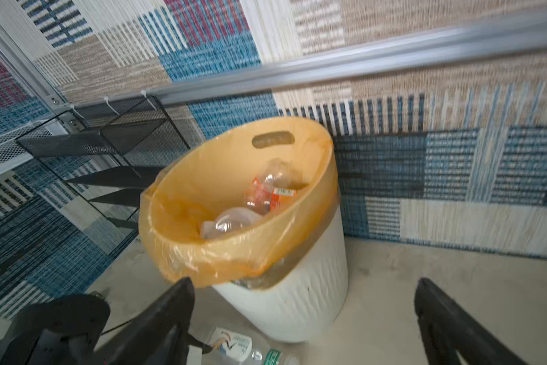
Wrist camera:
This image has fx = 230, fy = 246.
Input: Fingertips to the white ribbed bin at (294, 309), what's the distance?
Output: 27 centimeters.
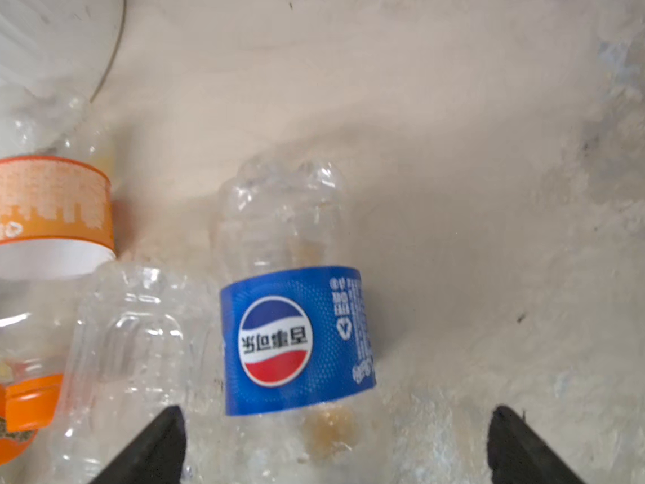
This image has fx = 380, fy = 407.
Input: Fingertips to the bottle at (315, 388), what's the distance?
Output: 3 centimeters.
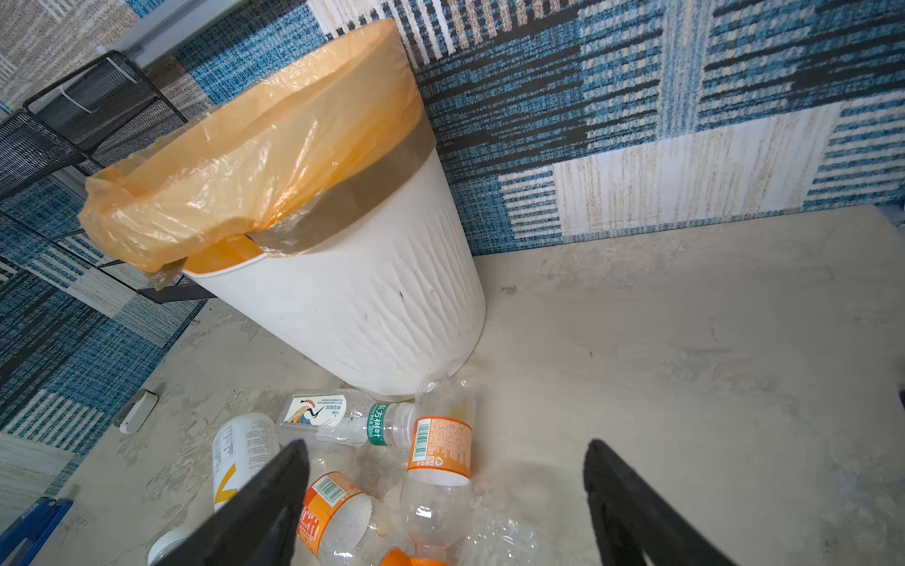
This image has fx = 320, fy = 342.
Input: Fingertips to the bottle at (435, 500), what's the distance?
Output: 21 centimeters.
